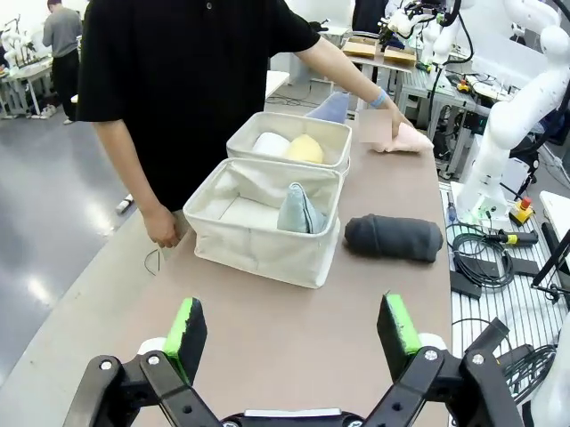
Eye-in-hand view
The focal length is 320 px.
what depth is pixel (55, 22) at
Report lengths in centimetres. A rough figure will do. Don't use digits.
Answer: two hundred eighteen centimetres
So how far away from us is the periwinkle cone at pixel (331, 108) in this picture, in centimetres? A rough figure will do. Don't use digits.
Answer: ninety-four centimetres
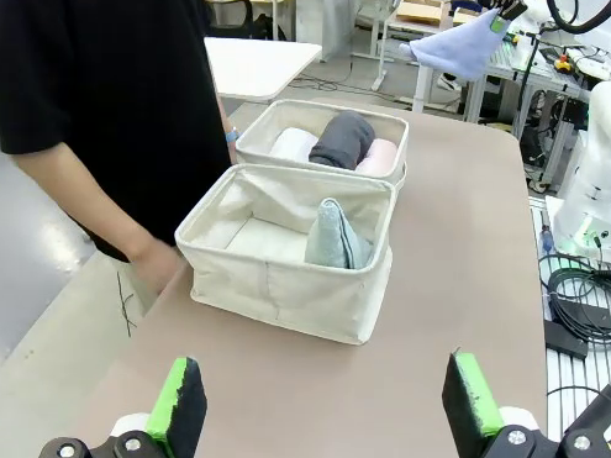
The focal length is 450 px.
what depth is the white roll at pixel (294, 142) at
Report lengths in centimetres. A rough figure will do. Don't use digits.
Answer: eighty-eight centimetres
So how far away from us is pixel (468, 198) in this picture, in centimetres? A rough figure will do. Don't use digits.
Answer: eighty-eight centimetres
